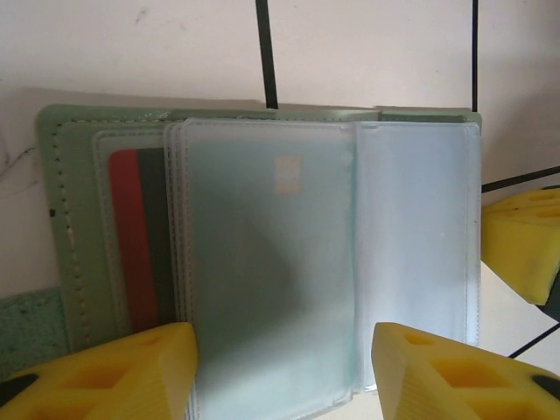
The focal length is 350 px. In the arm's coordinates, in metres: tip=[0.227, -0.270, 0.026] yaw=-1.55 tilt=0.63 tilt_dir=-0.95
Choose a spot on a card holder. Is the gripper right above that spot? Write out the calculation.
Card holder: pixel (262, 255)
Where the gripper would land: (270, 327)
Gap right in the picture ≈ -0.003 m
Gap up in the picture ≈ 0.022 m
Picture right, in the arm's axes = (cos(yaw), sin(yaw)) = (cos(-1.55), sin(-1.55)) = (0.021, -1.000)
Picture up, in the arm's axes = (-sin(yaw), cos(yaw)) = (1.000, 0.021)
Move = gap right × picture right + gap up × picture up = -0.003 × (0.021, -1.000) + 0.022 × (1.000, 0.021) = (0.022, 0.003) m
Target = tip + move = (0.227, -0.270) + (0.022, 0.003) = (0.249, -0.267) m
Distance to move = √(0.022² + 0.003²) = 0.022 m
Lined up (within 0.02 m)? 0.022 ≥ 0.02, so no
